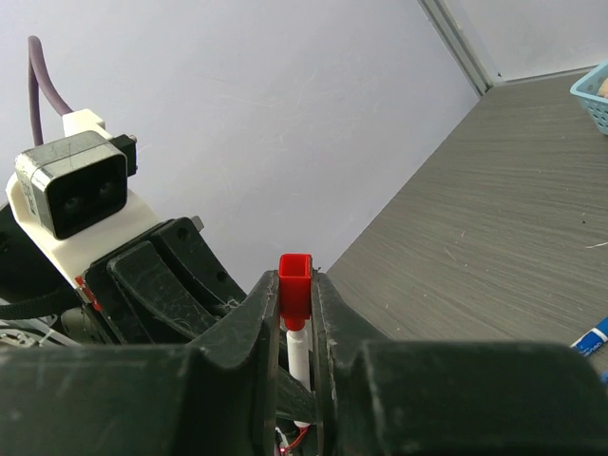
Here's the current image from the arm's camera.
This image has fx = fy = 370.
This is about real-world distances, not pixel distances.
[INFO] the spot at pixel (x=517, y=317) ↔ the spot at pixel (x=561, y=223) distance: 145 mm.
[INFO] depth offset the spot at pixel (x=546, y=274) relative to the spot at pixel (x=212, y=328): 356 mm.
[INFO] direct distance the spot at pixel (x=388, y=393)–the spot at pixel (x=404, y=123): 879 mm.
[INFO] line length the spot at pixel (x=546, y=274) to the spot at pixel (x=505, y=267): 53 mm.
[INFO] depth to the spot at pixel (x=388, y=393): 32 mm.
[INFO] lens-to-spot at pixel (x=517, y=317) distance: 435 mm.
